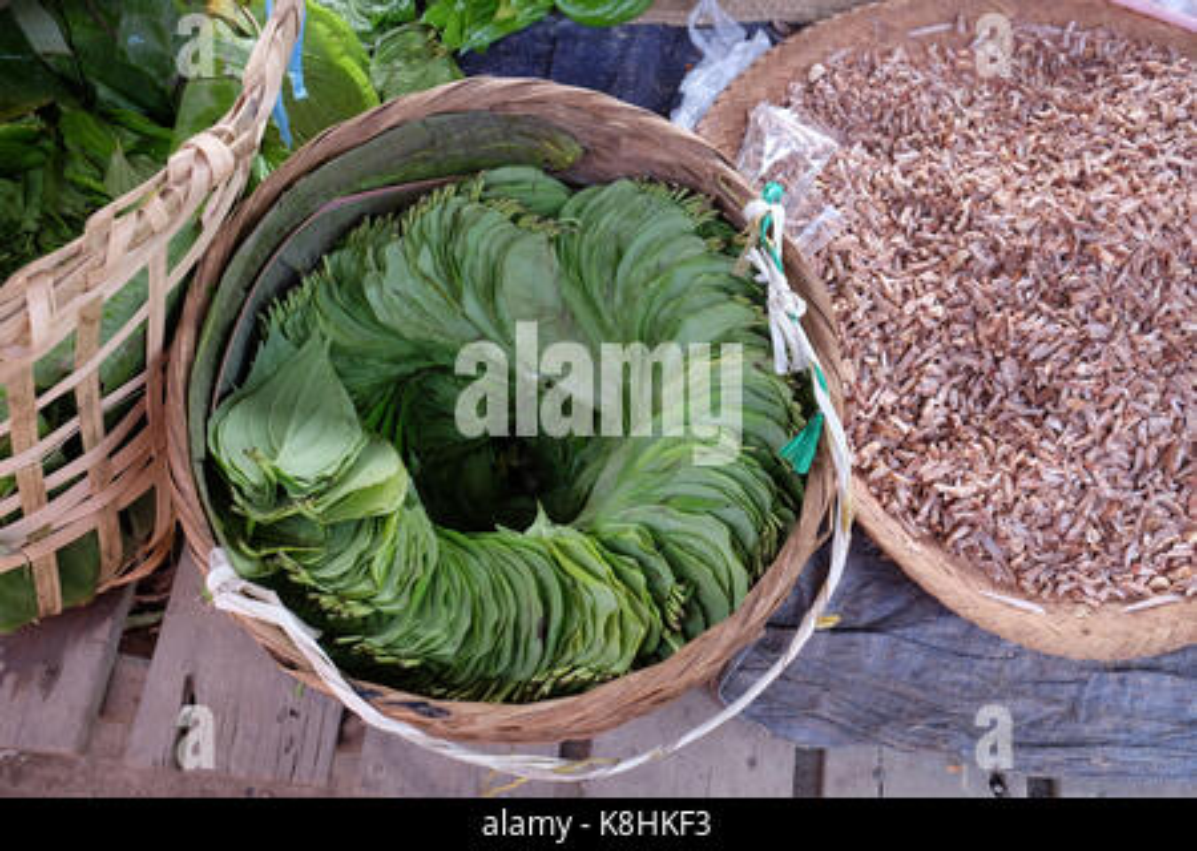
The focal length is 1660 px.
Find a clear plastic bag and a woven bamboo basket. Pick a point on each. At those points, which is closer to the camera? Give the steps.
Clear plastic bag: at (791, 171), depth ≈ 125.3 cm
Woven bamboo basket: at (599, 163), depth ≈ 101.7 cm
Depths: 101.7 < 125.3
Answer: woven bamboo basket
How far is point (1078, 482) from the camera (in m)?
1.131
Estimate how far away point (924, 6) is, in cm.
132.8
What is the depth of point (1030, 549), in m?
1.113
